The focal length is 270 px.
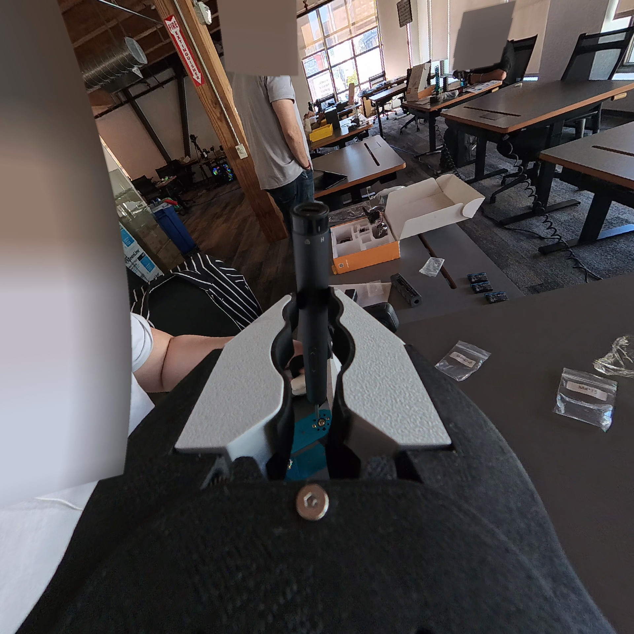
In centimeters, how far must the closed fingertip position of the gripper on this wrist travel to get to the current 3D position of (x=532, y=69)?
645.4

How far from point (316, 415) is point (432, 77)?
17.087 feet

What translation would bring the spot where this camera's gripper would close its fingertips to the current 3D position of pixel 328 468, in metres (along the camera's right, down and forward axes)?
(0.014, 0.174, 0.129)

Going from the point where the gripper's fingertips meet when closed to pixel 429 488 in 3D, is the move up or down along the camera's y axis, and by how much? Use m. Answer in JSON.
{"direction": "down", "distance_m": 0.047}

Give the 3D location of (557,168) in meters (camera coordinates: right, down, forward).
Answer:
(2.322, -1.435, 2.571)

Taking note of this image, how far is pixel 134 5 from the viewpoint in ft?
14.101

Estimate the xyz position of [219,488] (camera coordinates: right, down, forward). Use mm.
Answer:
(-19, 34, 52)

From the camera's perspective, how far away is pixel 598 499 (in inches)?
8.61

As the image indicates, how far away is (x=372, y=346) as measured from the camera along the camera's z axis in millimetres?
95

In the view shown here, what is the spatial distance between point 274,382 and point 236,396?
11mm

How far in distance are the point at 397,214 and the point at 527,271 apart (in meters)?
1.175

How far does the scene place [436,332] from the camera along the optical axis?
15.41 inches

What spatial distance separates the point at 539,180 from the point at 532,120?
0.486 meters

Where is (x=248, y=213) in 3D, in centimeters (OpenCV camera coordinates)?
(-127.2, -193.1, 496.1)

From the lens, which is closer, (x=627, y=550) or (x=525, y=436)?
(x=627, y=550)

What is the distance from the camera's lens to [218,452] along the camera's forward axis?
0.063m

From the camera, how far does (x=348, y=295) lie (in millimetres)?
1058

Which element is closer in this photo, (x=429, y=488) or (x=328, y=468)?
(x=429, y=488)

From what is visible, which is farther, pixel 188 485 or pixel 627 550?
pixel 627 550

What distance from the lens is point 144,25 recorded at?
4.955 m

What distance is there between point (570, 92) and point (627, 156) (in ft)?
3.521

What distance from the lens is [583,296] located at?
35.6 cm

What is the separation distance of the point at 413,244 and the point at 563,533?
1.153 m

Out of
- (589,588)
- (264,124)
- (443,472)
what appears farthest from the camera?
(264,124)

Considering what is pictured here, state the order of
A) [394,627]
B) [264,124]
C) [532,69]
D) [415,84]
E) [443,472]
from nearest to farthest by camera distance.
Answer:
1. [394,627]
2. [443,472]
3. [264,124]
4. [415,84]
5. [532,69]

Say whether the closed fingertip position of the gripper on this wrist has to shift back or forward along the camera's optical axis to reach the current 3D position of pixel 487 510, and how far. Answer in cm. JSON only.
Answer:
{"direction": "back", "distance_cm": 10.1}

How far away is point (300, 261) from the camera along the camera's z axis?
0.418 feet
